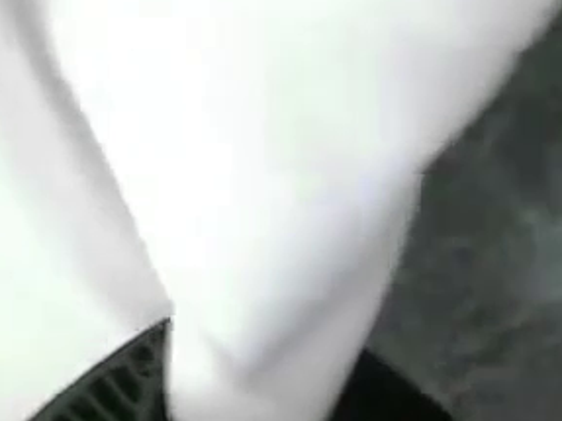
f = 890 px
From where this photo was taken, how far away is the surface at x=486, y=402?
Roughly 16.3 centimetres.
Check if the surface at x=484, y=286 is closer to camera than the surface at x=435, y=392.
Yes.
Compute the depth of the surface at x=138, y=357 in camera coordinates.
Roughly 11.9 centimetres.
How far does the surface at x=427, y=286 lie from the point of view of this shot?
Roughly 14.9 centimetres.
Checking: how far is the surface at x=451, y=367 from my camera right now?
Roughly 16.1 centimetres.
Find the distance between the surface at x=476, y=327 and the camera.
Roughly 15.1 centimetres.
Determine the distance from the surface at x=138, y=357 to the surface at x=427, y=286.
Roughly 5.4 centimetres.
